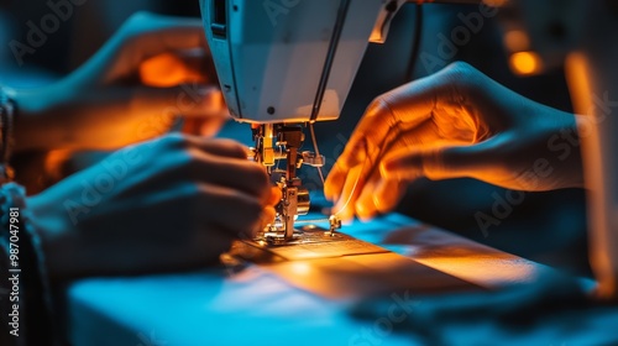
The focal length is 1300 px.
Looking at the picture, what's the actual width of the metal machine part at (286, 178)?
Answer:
roughly 3.5 centimetres
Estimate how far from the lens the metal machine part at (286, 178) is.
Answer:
roughly 83.6 centimetres
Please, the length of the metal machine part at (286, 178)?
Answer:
roughly 7.5 centimetres
